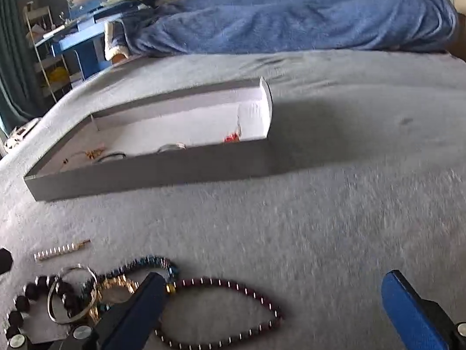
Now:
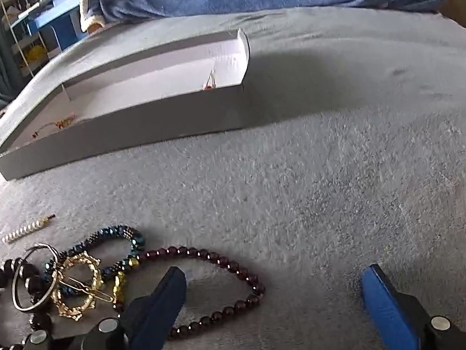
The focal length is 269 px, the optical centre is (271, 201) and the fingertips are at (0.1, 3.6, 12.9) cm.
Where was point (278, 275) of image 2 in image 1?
[296, 305]
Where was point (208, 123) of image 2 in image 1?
[234, 170]
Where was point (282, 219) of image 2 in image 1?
[300, 258]
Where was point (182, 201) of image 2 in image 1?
[213, 238]
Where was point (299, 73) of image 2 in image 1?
[316, 122]
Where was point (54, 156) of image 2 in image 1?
[86, 186]
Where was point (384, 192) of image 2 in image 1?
[387, 236]
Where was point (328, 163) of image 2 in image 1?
[340, 210]
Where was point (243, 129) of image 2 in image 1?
[266, 177]
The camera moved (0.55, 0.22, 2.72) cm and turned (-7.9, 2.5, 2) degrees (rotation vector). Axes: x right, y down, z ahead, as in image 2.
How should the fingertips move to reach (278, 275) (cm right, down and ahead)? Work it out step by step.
Same point in image 1: (296, 305)
Lens distortion: too large to triangulate
Estimated depth ≈ 11.8 cm
Right of the camera = (x - centre x) * depth / focal length = (278 - 271) * 11.8 / 269 = 0.3 cm
Down from the camera = (y - centre y) * depth / focal length = (275 - 201) * 11.8 / 269 = 3.2 cm
Offset = (right, down, depth) - fingertips = (0.3, 3.2, 11.8) - (0.1, 3.6, 12.9) = (0.2, -0.4, -1.1) cm
If I closed now, would that point be between the fingertips? yes
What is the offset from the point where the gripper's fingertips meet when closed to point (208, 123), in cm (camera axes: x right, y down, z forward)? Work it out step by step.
Same point in image 1: (234, 170)
Lens distortion: too large to triangulate
Estimated depth ≈ 18.9 cm
Right of the camera ≈ -4.6 cm
Down from the camera ≈ -5.8 cm
Offset = (right, down, depth) - fingertips = (-4.6, -5.8, 18.9) - (0.1, 3.6, 12.9) = (-4.7, -9.4, 6.0) cm
If I closed now, would that point be between the fingertips? no
